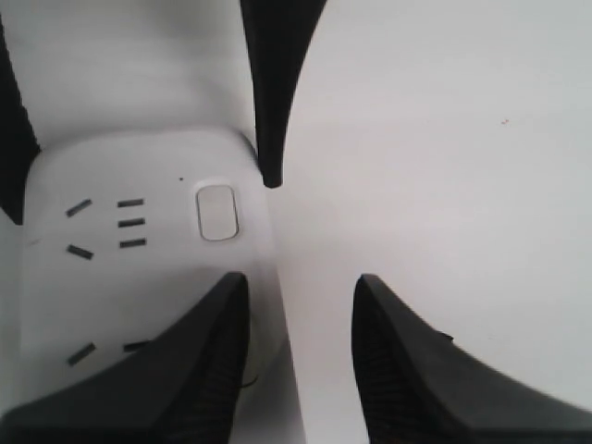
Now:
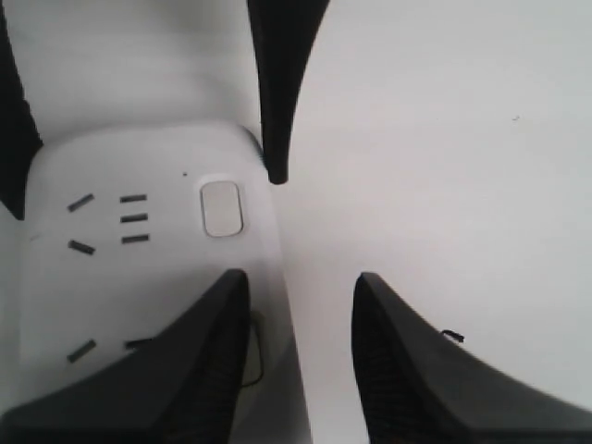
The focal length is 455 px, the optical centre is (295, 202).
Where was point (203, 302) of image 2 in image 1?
on the gripper
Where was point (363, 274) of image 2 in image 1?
on the gripper
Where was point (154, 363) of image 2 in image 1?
on the gripper
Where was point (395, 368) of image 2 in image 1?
on the gripper
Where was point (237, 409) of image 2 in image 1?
on the gripper
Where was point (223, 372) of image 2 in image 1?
on the gripper
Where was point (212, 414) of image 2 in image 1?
on the gripper
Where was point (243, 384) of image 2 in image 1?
on the gripper
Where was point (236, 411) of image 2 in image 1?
on the gripper
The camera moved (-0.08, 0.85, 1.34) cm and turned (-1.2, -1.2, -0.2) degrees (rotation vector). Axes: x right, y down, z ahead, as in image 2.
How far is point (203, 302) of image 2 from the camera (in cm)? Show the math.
Same point in image 1: it moves with the camera, so can't triangulate
Depth by eye: about 9.8 cm
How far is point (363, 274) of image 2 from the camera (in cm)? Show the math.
Same point in image 1: it moves with the camera, so can't triangulate
Depth by eye: about 11.7 cm
